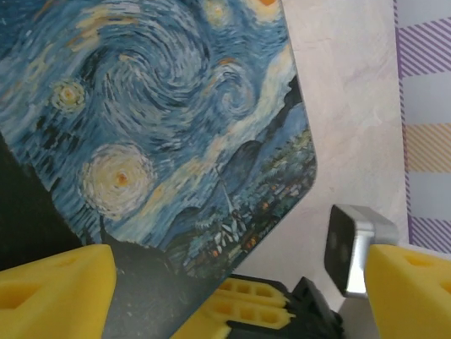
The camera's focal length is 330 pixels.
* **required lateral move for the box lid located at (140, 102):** left
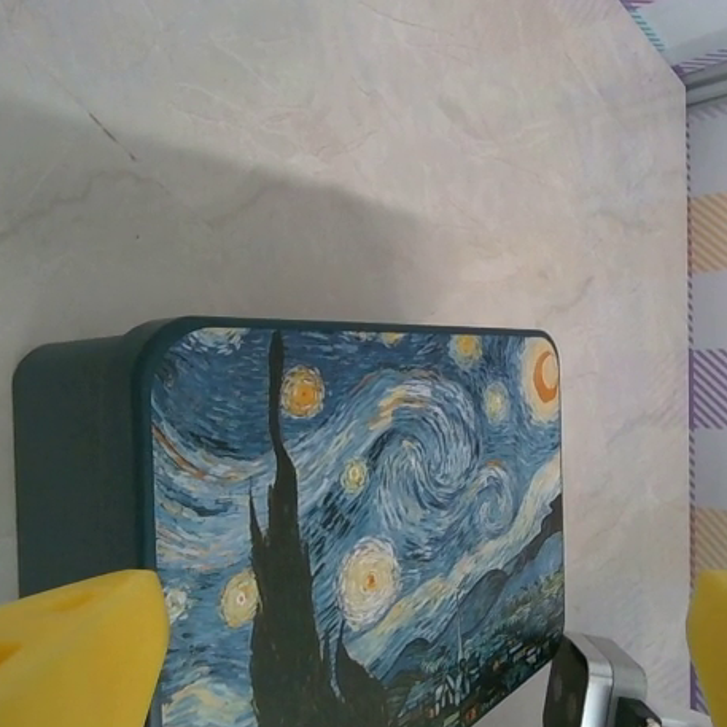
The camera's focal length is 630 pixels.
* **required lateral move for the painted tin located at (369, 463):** left
